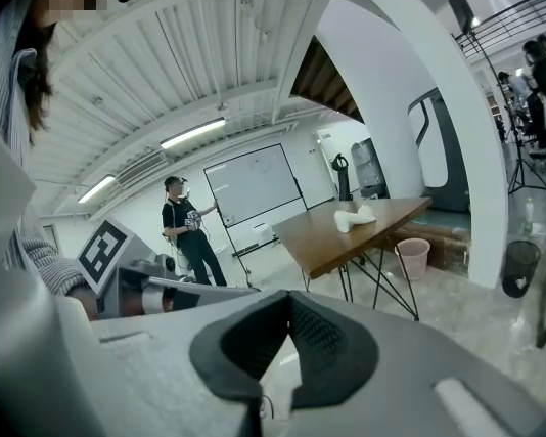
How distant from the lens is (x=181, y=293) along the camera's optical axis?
0.383ft

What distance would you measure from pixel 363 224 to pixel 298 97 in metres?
3.121

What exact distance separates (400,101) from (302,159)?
2.850 metres

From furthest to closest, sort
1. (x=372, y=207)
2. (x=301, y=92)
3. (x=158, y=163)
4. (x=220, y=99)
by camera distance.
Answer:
(x=158, y=163), (x=301, y=92), (x=220, y=99), (x=372, y=207)

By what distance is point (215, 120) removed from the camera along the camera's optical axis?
2274 millimetres

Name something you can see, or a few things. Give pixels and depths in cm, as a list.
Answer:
- pink bin (410, 258): 82.6 cm

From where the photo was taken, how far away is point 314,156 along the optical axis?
3847 millimetres

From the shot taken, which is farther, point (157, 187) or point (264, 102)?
point (157, 187)

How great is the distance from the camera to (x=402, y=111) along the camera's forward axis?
1045 mm

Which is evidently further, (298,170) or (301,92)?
(298,170)

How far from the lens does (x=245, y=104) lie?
2.569 meters

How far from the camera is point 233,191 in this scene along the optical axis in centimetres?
212.7

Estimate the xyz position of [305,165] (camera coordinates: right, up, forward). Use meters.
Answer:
(0.829, 1.396, 3.835)

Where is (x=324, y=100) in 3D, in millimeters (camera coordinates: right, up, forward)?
(963, 2303, 2446)

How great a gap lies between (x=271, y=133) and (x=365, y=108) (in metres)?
2.897

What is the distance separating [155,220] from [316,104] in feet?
15.807

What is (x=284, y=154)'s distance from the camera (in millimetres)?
2215

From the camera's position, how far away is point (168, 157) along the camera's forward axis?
120.69 inches
